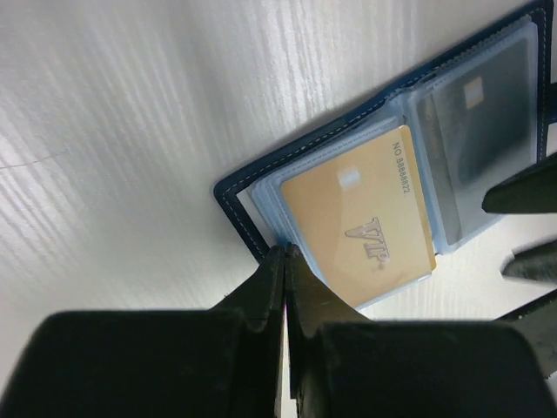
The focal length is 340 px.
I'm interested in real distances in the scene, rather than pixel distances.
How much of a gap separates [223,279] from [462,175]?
0.120m

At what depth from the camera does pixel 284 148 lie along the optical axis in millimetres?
130

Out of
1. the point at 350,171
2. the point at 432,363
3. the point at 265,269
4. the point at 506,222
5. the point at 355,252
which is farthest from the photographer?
the point at 506,222

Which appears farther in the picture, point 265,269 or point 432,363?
point 265,269

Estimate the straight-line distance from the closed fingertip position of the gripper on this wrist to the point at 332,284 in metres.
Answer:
0.030

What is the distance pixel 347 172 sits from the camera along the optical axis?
13.3 centimetres

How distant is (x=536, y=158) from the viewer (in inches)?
6.79

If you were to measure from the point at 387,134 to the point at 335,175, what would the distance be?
25 millimetres

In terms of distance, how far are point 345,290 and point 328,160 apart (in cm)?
6.9

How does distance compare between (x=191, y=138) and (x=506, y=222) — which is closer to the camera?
(x=191, y=138)

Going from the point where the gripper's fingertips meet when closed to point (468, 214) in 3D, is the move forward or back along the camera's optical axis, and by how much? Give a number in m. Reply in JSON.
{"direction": "forward", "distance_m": 0.022}

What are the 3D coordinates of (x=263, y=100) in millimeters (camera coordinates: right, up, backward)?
(-7, 39, -120)

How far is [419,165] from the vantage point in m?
0.145

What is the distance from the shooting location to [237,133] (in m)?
0.122

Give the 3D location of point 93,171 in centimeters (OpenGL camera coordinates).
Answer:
(-6.3, 1.2, -11.2)

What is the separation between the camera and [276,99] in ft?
0.398

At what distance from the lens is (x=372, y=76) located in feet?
0.425

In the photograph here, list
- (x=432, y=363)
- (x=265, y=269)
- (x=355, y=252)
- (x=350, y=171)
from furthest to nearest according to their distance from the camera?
(x=355, y=252), (x=350, y=171), (x=265, y=269), (x=432, y=363)

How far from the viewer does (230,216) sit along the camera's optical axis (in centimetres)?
13.5

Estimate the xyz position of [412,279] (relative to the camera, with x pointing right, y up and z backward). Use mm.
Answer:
(66, -35, -172)

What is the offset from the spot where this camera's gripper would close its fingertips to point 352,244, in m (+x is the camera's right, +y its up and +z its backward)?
(0.030, 0.004, -0.002)

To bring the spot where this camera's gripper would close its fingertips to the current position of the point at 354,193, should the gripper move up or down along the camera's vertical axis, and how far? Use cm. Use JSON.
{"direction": "up", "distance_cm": 2.6}

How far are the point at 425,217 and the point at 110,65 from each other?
0.449 feet

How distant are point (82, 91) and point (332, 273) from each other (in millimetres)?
119

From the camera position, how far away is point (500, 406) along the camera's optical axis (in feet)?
0.093

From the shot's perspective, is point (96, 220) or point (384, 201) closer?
point (96, 220)

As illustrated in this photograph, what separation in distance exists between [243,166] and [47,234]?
0.236 ft
